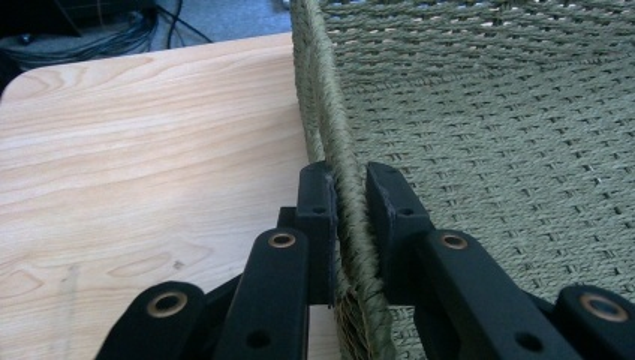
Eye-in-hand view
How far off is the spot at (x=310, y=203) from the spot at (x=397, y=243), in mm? 24
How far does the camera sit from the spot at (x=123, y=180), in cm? 22.4
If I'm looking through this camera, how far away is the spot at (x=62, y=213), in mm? 212
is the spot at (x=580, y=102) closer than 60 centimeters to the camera Yes.
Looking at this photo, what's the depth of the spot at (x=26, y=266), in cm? 19.5
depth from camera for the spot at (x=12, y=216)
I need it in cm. 21.2
